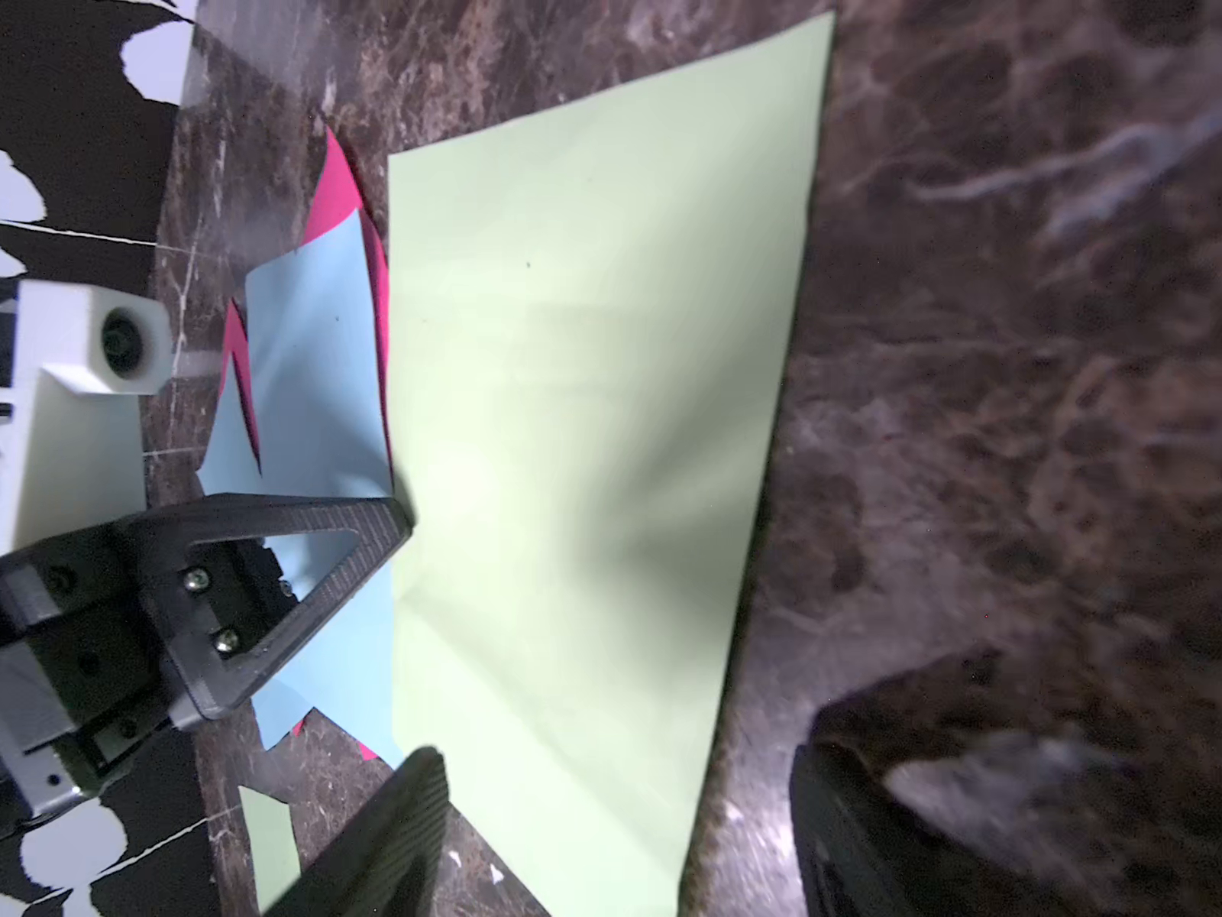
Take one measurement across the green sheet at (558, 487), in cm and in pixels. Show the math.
Actual size ≈ 20.7 cm
Edges: (509, 865), (611, 90)
Size in pixels = √((611 - 509)² + (865 - 90)²) = 782 px
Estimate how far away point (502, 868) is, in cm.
17.4
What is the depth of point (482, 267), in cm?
14.7
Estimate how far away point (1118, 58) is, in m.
0.062
